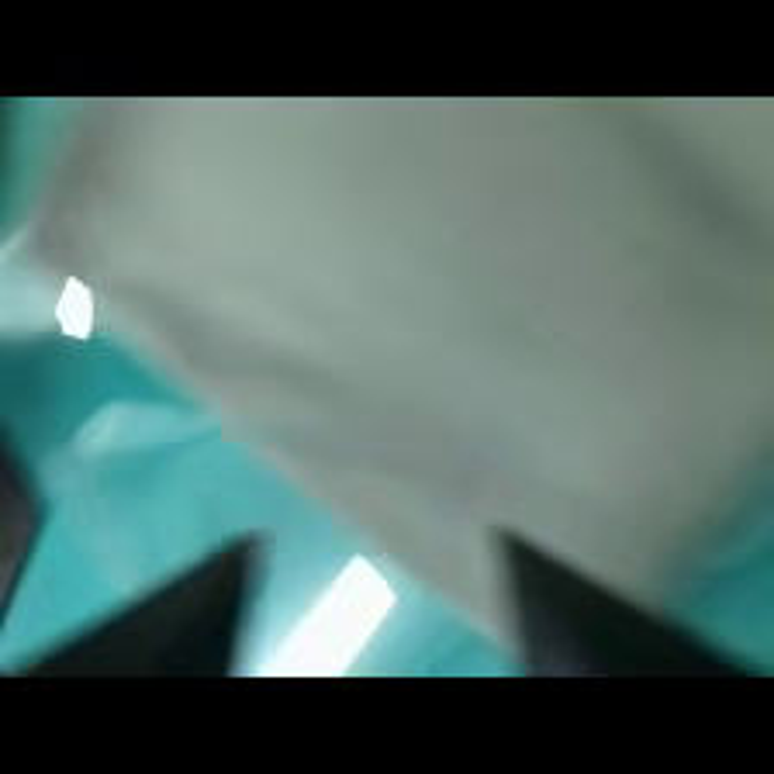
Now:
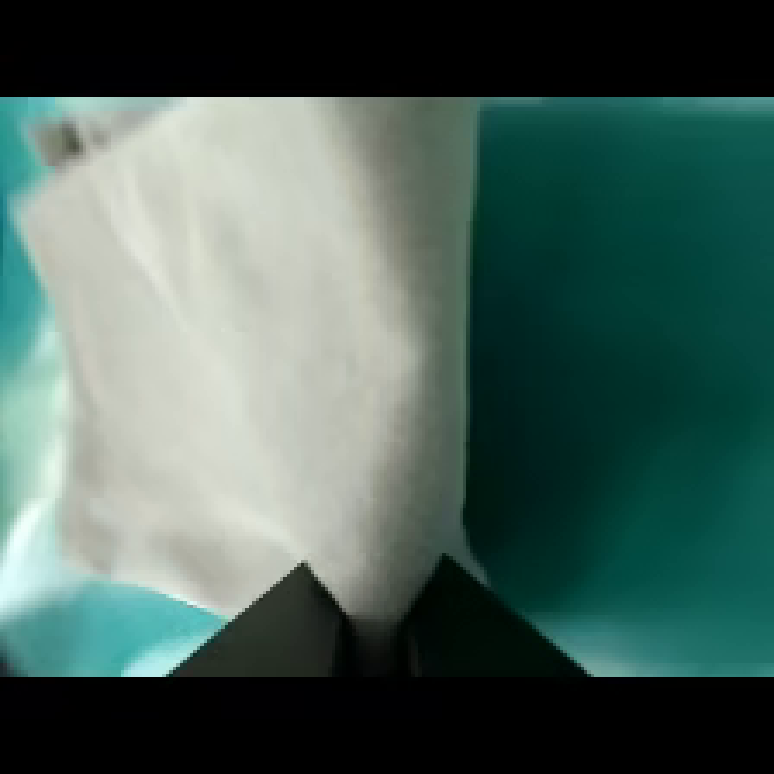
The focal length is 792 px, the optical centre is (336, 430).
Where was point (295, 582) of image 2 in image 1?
on the gripper
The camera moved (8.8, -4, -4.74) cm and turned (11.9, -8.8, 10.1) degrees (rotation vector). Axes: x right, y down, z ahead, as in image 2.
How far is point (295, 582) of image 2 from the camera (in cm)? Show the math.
Same point in image 1: it moves with the camera, so can't triangulate
Depth by eye ≈ 13.5 cm
